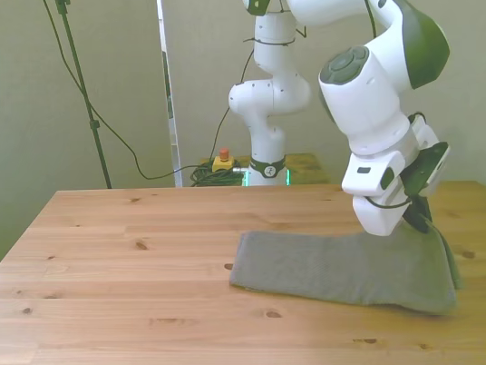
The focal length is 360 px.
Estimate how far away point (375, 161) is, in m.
0.520
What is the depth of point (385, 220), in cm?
54.4
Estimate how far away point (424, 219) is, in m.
0.611
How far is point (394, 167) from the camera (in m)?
0.511
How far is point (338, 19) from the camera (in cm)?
66.1
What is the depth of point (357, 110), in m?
0.476
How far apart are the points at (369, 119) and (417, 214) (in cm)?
21.8
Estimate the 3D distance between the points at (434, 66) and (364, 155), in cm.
15.0
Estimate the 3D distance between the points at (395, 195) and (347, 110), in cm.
16.4
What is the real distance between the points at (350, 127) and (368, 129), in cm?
2.4
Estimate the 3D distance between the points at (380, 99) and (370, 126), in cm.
3.7
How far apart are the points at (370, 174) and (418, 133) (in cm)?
12.4
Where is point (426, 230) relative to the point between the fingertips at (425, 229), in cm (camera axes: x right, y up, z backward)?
-0.9, -0.1, 1.8
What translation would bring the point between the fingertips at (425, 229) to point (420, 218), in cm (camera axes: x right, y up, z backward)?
-2.8, 2.0, 3.3
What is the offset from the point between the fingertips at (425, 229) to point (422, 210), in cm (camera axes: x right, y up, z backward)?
-2.3, 3.4, 3.2
